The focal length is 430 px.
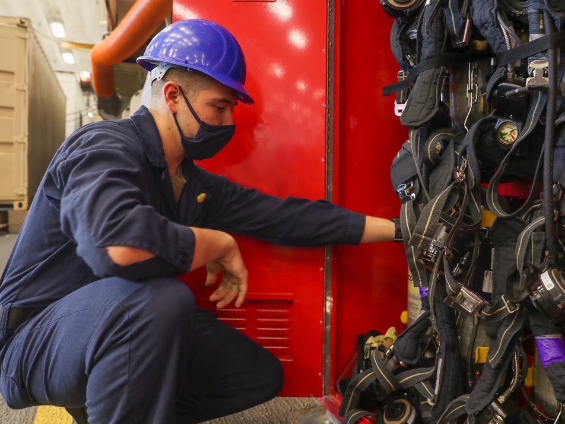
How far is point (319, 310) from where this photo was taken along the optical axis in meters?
1.87

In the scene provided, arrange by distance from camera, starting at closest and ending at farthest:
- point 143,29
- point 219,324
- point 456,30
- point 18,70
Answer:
point 456,30
point 219,324
point 143,29
point 18,70

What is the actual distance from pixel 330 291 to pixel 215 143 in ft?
2.70

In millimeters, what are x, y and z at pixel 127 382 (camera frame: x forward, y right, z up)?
(1155, -418, -461)

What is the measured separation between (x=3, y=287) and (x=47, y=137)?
26.1ft

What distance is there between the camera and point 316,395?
74.0 inches

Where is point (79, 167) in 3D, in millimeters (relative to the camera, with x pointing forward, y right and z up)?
(1164, -553, 122)

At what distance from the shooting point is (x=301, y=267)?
1856mm

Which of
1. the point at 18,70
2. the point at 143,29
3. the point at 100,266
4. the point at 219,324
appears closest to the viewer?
the point at 100,266

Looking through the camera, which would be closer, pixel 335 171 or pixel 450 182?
pixel 450 182

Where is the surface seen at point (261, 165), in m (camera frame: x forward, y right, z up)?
(1.86, -0.09, 0.20)

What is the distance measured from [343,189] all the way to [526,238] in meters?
0.88

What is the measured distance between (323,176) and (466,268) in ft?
2.29

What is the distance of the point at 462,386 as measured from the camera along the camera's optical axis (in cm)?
143

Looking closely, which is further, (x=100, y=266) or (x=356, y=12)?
(x=356, y=12)

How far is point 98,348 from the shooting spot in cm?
118

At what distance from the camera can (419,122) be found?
1.45 m

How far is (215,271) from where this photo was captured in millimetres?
1640

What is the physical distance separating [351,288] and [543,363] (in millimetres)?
898

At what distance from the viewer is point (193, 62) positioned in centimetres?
149

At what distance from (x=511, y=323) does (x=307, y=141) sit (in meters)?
1.03

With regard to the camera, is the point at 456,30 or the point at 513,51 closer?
the point at 513,51

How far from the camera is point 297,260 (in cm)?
185
